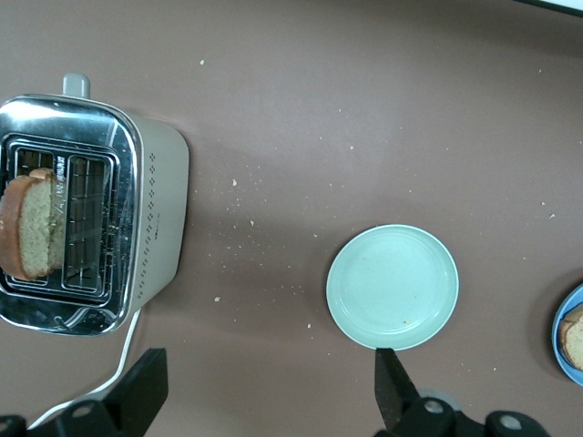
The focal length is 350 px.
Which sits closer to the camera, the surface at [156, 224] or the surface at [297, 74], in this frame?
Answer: The surface at [156, 224]
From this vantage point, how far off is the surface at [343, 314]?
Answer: 54.9 cm
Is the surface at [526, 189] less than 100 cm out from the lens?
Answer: Yes
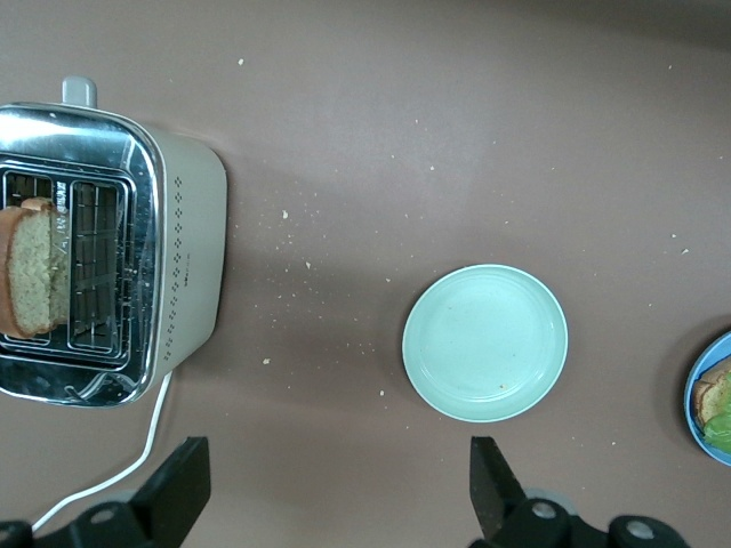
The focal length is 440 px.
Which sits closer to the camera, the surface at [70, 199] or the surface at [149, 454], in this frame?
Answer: The surface at [70, 199]
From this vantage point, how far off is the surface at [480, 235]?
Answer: 53.0 cm
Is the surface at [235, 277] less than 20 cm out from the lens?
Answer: No
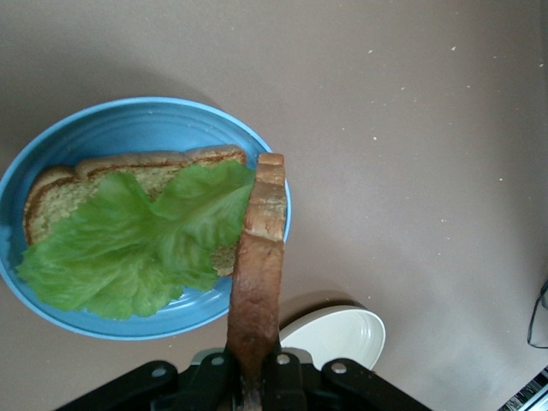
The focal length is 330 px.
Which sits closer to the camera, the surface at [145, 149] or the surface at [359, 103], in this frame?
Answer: The surface at [145, 149]
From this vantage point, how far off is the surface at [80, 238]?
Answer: 20.4 cm
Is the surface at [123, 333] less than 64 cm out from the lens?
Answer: Yes
